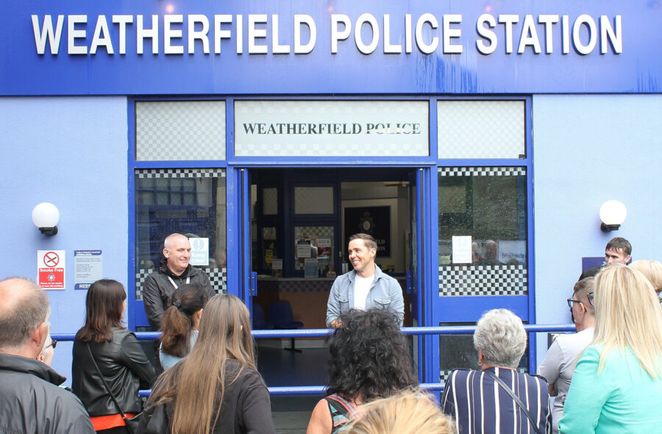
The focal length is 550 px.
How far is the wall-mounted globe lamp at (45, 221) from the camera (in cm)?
540.2
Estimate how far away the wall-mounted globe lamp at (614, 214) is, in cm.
556.6
